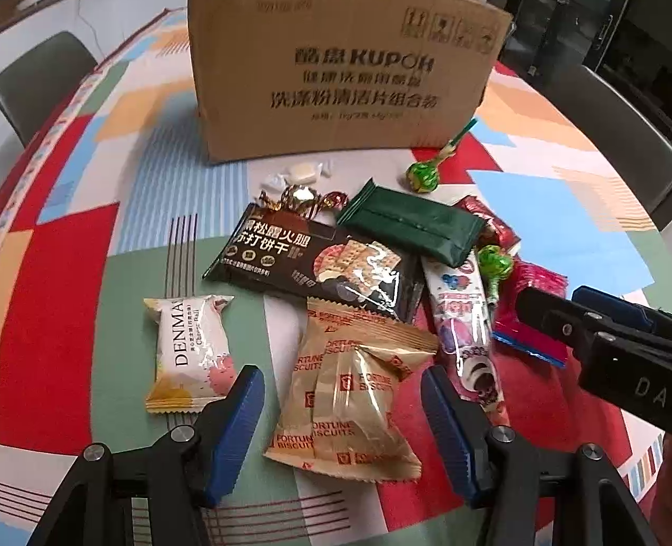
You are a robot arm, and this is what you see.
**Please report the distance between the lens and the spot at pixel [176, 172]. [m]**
0.235 metres

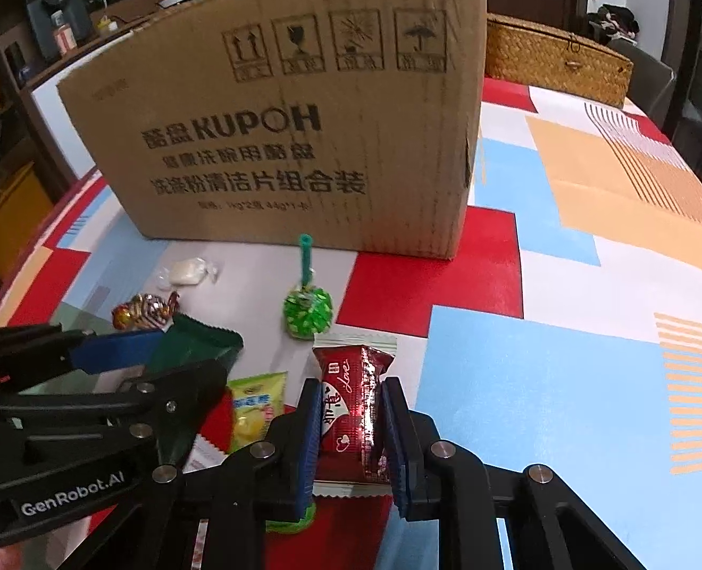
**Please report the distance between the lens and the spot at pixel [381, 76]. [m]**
0.100 metres

